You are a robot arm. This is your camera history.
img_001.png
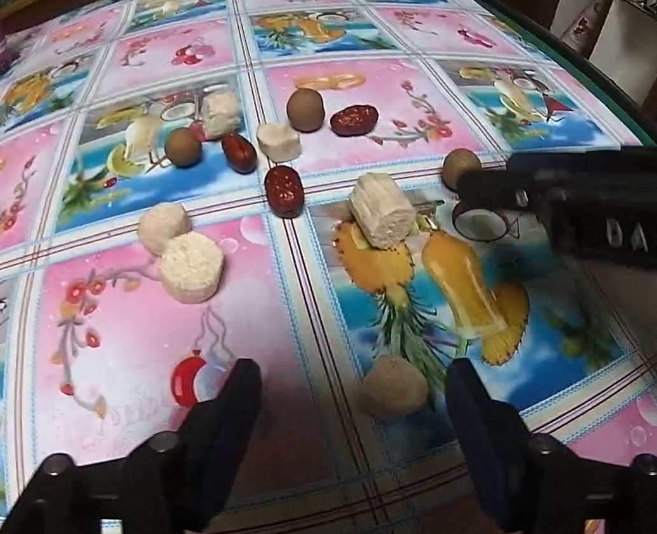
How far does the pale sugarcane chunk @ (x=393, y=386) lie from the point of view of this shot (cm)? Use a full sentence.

Along the camera's viewing axis, the pale sugarcane chunk @ (x=393, y=386) is 13.0cm out.

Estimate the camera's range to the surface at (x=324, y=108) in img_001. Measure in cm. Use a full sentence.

Along the camera's viewing axis, the surface at (x=324, y=108) in img_001 is 22.1cm out.

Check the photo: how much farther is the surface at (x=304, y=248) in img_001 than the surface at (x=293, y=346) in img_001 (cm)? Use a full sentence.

The range offset of the surface at (x=304, y=248) in img_001 beyond the surface at (x=293, y=346) in img_001 is 2.8cm.

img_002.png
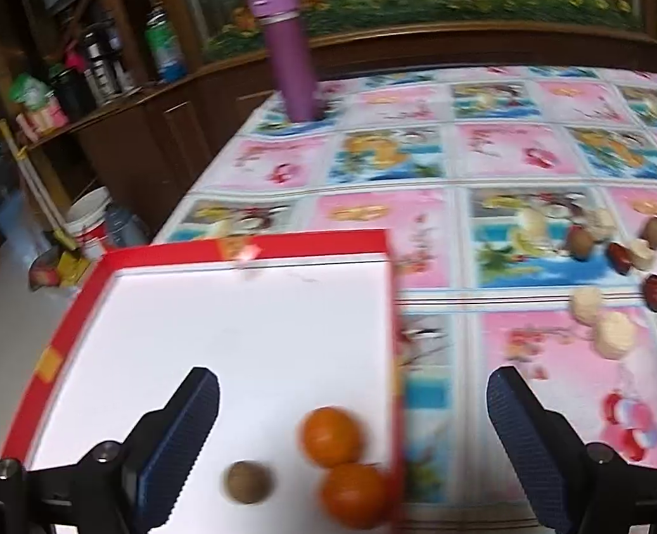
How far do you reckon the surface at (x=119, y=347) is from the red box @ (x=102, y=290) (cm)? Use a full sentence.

The 3D distance between the surface at (x=119, y=347) and the red box @ (x=102, y=290) comes to 7.4cm.

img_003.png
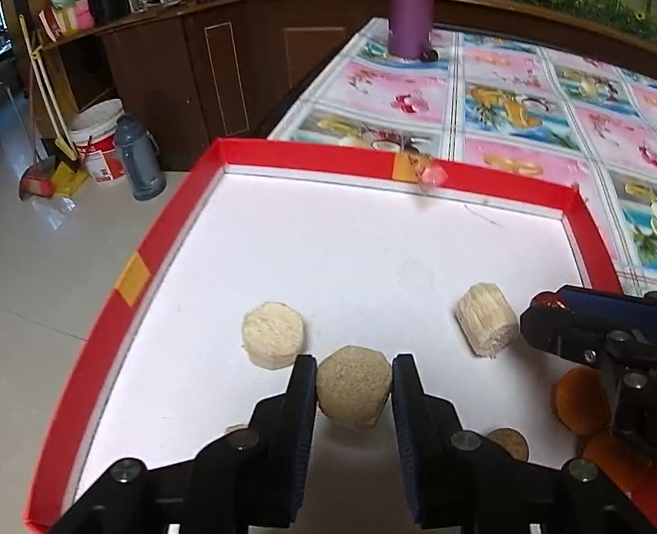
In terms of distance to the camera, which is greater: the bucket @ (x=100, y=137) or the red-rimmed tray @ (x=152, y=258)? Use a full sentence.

Given the bucket @ (x=100, y=137) and the red-rimmed tray @ (x=152, y=258), the farther one from the lens is the bucket.

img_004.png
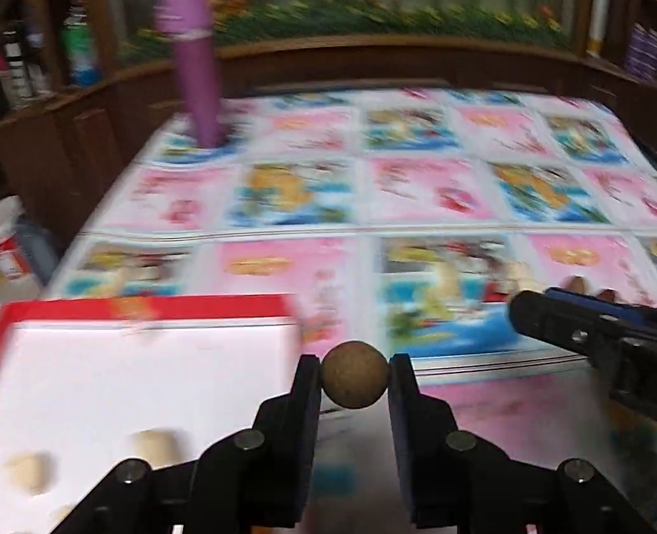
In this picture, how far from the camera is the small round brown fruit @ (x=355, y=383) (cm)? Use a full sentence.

Relative to the camera, the small round brown fruit @ (x=355, y=383) sits at a depth of 10.7cm.

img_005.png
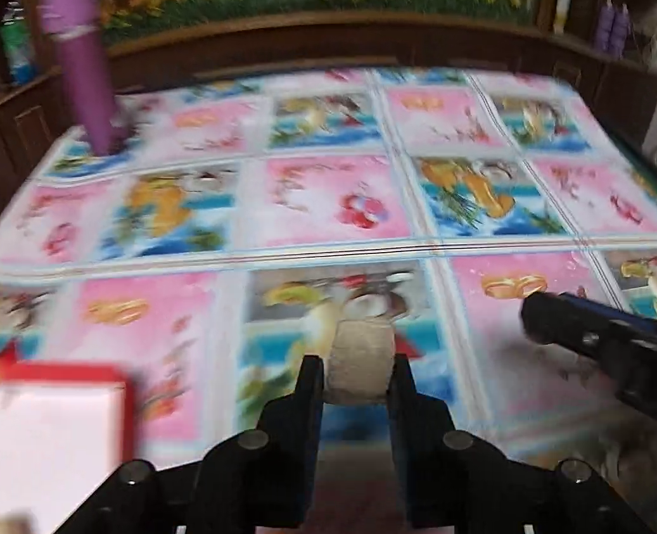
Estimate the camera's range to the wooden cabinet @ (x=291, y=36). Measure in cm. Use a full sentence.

Judging by eye, the wooden cabinet @ (x=291, y=36) is 104.2cm from the camera.

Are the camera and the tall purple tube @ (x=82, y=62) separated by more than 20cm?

Yes

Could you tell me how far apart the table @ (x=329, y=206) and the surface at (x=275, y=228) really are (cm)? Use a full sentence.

Going straight from the table @ (x=329, y=206) to the surface at (x=275, y=228) covers 5.0cm.

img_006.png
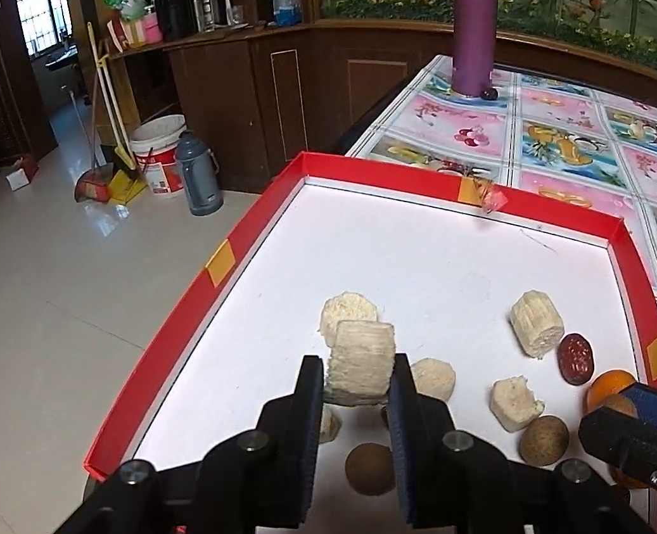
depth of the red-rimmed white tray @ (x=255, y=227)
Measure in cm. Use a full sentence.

The camera is separated from the red-rimmed white tray @ (x=255, y=227) by 24.8cm.

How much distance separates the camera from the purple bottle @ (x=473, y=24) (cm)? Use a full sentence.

Relative to the camera, the purple bottle @ (x=473, y=24) sits at a depth of 43.3cm.

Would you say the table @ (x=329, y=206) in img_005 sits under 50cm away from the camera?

Yes

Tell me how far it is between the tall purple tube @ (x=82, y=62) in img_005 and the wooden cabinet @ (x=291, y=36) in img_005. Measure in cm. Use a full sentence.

The tall purple tube @ (x=82, y=62) in img_005 and the wooden cabinet @ (x=291, y=36) in img_005 sit about 86.5cm from each other.

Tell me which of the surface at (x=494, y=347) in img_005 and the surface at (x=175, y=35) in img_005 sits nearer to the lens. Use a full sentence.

Of the surface at (x=175, y=35) in img_005 and the surface at (x=494, y=347) in img_005, the one nearer the lens is the surface at (x=494, y=347) in img_005.

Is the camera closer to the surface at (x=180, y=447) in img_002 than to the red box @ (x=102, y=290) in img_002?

Yes

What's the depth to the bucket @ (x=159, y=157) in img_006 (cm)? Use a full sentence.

Measured from the camera, the bucket @ (x=159, y=157) in img_006 is 162.7cm away.

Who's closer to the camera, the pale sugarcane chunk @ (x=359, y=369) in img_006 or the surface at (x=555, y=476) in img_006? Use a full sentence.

From the camera's viewpoint, the closer of the pale sugarcane chunk @ (x=359, y=369) in img_006 and the surface at (x=555, y=476) in img_006 is the surface at (x=555, y=476) in img_006.

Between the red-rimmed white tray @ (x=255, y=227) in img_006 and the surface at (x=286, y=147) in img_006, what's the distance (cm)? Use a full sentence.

The distance from the red-rimmed white tray @ (x=255, y=227) in img_006 to the surface at (x=286, y=147) in img_006 is 141.4cm.

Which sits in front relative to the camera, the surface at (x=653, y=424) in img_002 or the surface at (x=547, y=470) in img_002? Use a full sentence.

Depth-wise, of the surface at (x=653, y=424) in img_002 and the surface at (x=547, y=470) in img_002, the nearer is the surface at (x=547, y=470) in img_002.

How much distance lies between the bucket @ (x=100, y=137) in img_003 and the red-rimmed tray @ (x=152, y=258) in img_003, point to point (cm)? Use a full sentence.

The real-world distance between the bucket @ (x=100, y=137) in img_003 and the red-rimmed tray @ (x=152, y=258) in img_003 is approximately 163.1cm.

